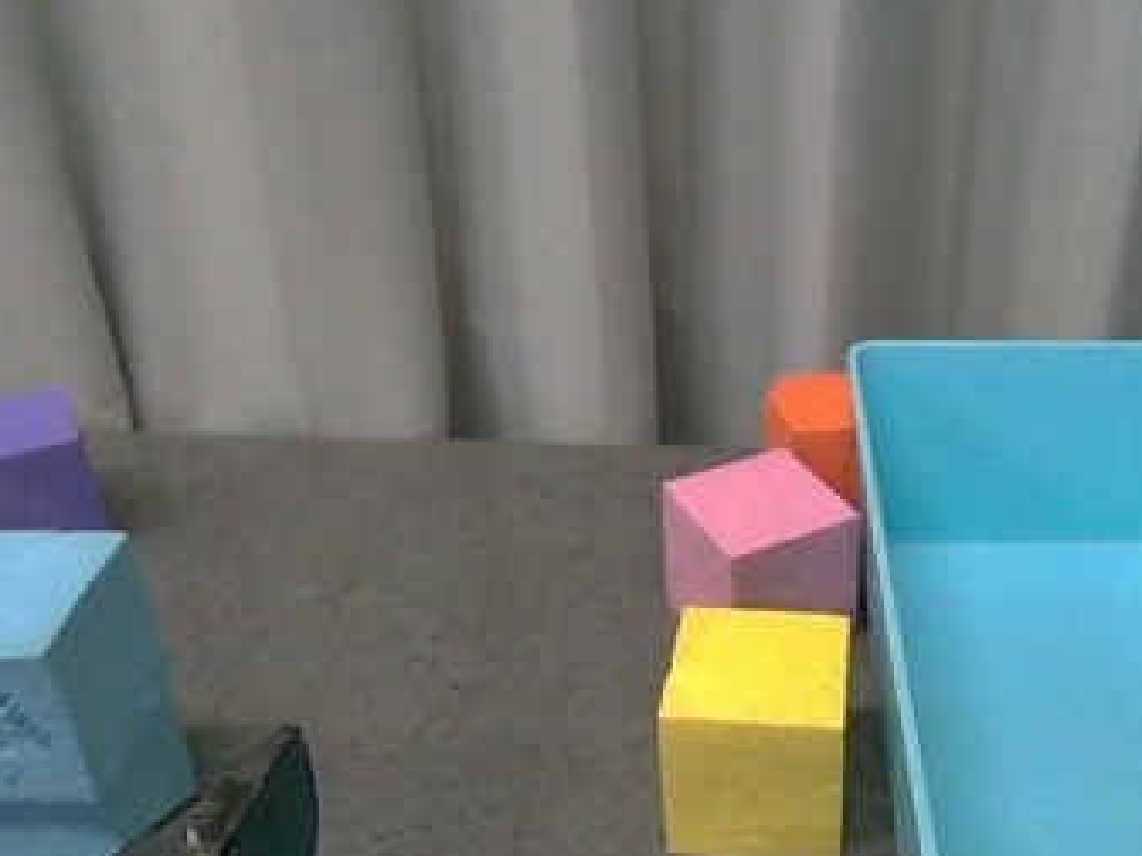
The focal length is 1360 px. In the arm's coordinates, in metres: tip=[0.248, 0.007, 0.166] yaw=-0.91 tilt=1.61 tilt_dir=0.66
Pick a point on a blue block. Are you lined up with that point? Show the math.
Blue block: at (8, 674)
Going straight down, the gripper lands: below the image
Error right in the image ≈ -0.220 m
Error up in the image ≈ 0.234 m
Image right, in the arm's axes = (cos(yaw), sin(yaw)) = (cos(-0.91), sin(-0.91)) = (0.614, -0.790)
Image up, in the arm's axes = (-sin(yaw), cos(yaw)) = (0.790, 0.614)
Move = error right × image right + error up × image up = -0.220 × (0.614, -0.790) + 0.234 × (0.790, 0.614) = (0.050, 0.317) m
Target = tip + move = (0.248, 0.007) + (0.050, 0.317) = (0.298, 0.324) m
Length of the move = √(0.050² + 0.317²) = 0.321 m
Lined up (within 0.02 m)? 0.321 ≥ 0.02, so no
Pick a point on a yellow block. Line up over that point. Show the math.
Yellow block: at (749, 725)
Going straight down, the gripper lands: below the image
Error right in the image ≈ -0.009 m
Error up in the image ≈ 0.263 m
Image right, in the arm's axes = (cos(yaw), sin(yaw)) = (cos(-0.91), sin(-0.91)) = (0.614, -0.790)
Image up, in the arm's axes = (-sin(yaw), cos(yaw)) = (0.790, 0.614)
Move = error right × image right + error up × image up = -0.009 × (0.614, -0.790) + 0.263 × (0.790, 0.614) = (0.202, 0.169) m
Target = tip + move = (0.248, 0.007) + (0.202, 0.169) = (0.450, 0.176) m
Length of the move = √(0.202² + 0.169²) = 0.263 m
Lined up to begin with (within 0.02 m)? 0.263 ≥ 0.02, so no
